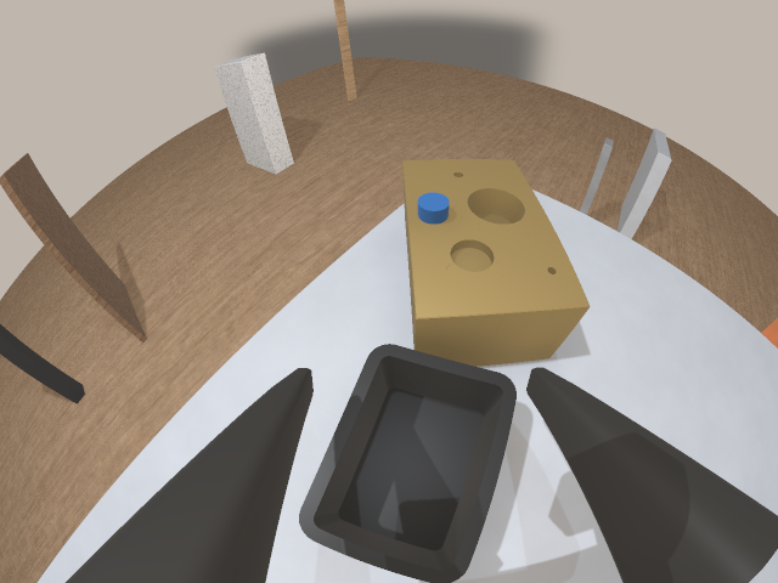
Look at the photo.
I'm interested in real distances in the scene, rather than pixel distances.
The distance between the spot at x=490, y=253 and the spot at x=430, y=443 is 12.1cm.
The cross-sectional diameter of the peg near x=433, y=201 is 2.0cm.
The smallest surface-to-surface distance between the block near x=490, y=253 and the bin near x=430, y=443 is 1.1cm.
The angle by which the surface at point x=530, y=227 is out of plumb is 90 degrees.
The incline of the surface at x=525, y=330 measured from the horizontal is 90 degrees.
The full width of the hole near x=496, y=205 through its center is 4.2cm.
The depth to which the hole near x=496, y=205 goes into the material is 2.5cm.
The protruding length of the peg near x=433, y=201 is 1.1cm.
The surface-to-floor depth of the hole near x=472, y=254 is 0.7cm.
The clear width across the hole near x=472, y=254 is 2.6cm.
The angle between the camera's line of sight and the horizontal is 53 degrees.
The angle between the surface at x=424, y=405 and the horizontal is 1 degree.
